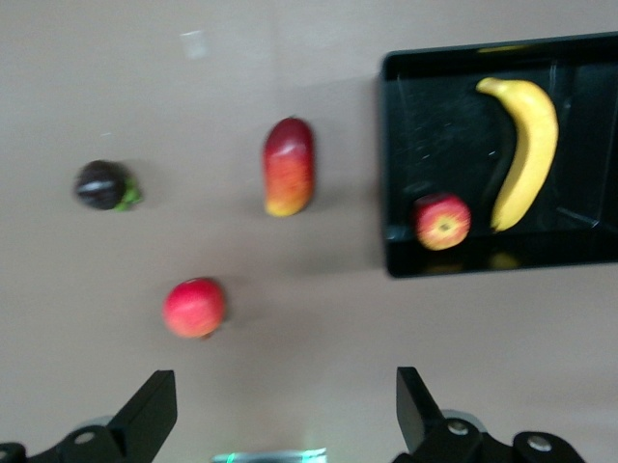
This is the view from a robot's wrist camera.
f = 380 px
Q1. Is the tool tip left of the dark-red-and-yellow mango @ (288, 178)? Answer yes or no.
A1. no

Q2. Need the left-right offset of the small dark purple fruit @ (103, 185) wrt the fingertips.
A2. 24.1 cm to the left

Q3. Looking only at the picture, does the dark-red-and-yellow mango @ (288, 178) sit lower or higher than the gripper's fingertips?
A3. higher

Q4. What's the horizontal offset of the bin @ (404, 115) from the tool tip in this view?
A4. 12.6 cm to the right

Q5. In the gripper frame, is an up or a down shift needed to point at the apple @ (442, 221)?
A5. up

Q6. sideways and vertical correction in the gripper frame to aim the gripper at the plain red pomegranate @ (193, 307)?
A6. 14.6 cm to the left, then 6.0 cm down

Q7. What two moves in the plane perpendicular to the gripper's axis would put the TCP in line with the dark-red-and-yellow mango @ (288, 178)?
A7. 1.8 cm to the left, then 10.4 cm up

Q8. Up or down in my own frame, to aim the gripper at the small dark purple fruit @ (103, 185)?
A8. up

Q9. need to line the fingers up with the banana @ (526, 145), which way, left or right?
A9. right

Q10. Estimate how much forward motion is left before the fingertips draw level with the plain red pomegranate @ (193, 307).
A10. approx. 32.2 cm

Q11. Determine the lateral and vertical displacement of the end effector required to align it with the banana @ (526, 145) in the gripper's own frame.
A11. 27.3 cm to the right, then 14.7 cm up

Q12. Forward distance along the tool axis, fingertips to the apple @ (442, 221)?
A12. approx. 28.8 cm

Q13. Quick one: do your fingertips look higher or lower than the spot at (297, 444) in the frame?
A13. higher

